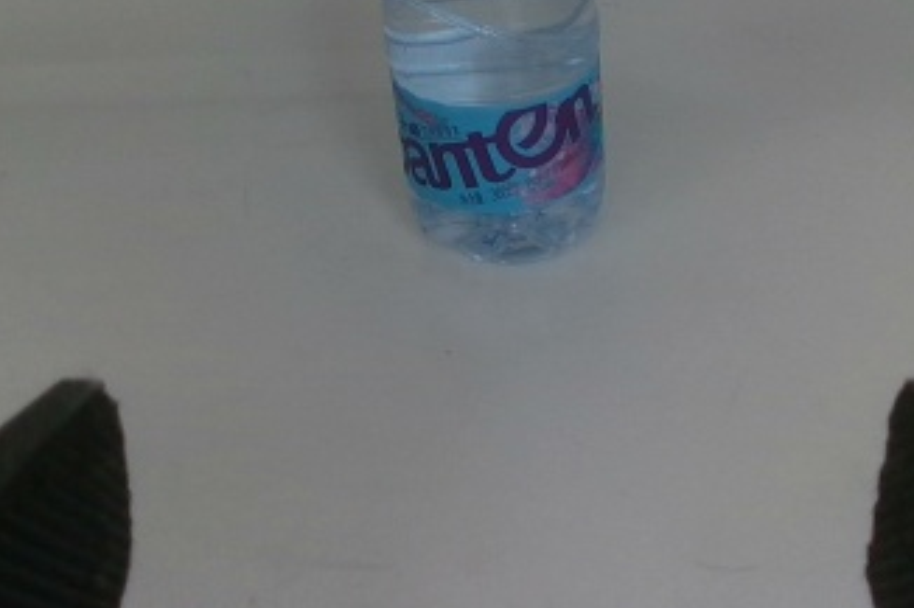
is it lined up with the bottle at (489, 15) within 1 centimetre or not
No

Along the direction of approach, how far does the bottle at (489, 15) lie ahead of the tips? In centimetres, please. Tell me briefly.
24.5 centimetres forward.

